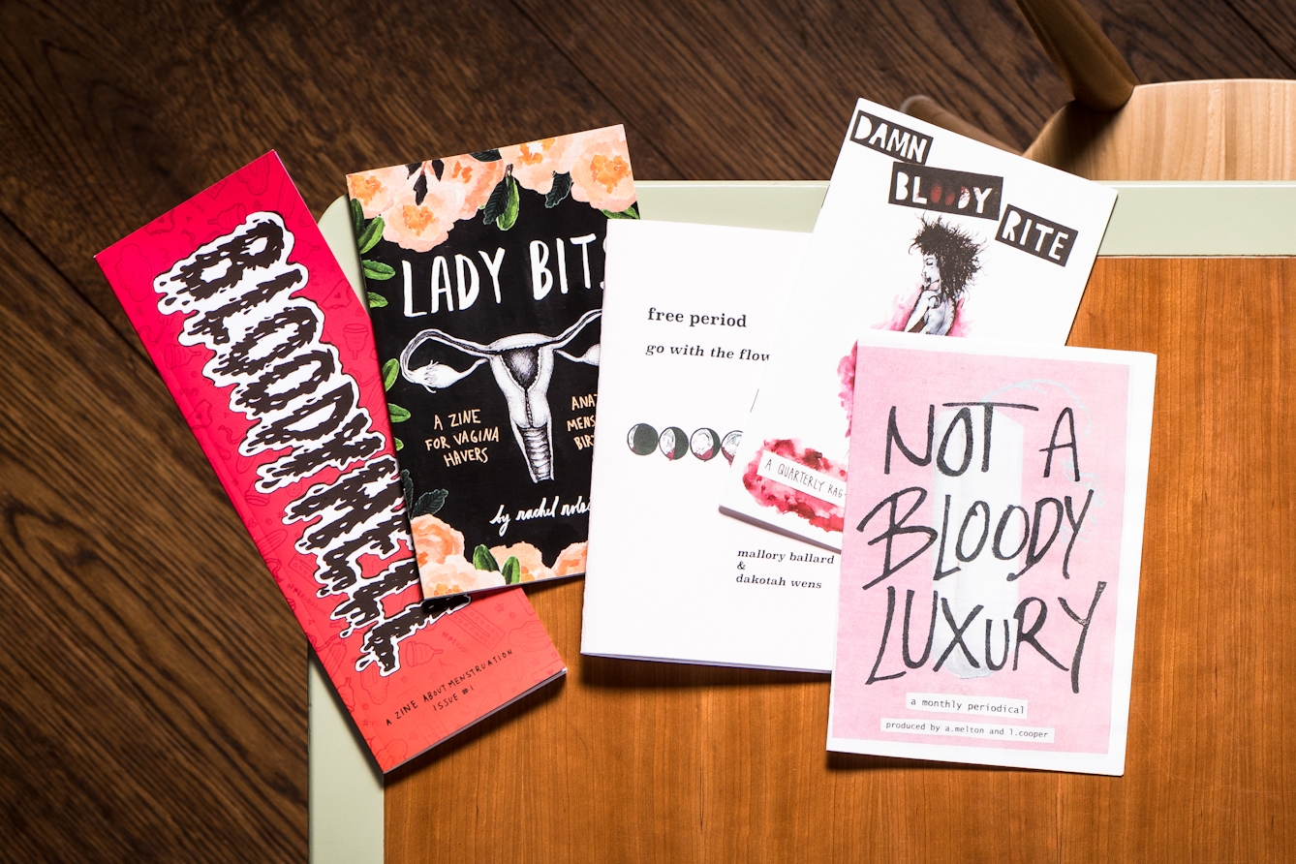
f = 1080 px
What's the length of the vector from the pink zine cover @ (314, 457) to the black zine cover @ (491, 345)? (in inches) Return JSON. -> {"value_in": 4.2}
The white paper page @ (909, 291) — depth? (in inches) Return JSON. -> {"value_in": 20.6}
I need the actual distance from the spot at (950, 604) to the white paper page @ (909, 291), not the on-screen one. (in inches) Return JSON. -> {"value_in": 6.1}
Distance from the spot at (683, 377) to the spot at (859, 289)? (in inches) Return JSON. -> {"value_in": 3.8}
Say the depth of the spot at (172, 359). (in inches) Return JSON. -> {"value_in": 21.3}
